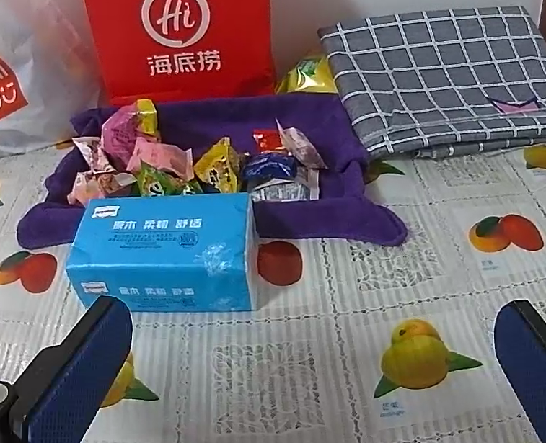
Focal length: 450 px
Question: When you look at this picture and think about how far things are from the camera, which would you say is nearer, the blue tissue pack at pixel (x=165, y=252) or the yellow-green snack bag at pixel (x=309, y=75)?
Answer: the blue tissue pack

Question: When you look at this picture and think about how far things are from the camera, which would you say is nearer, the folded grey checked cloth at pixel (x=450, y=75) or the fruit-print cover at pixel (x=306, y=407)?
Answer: the fruit-print cover

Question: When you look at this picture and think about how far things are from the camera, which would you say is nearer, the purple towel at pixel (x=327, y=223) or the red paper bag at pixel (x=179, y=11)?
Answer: the purple towel

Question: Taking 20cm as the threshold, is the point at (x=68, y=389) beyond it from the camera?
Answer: no

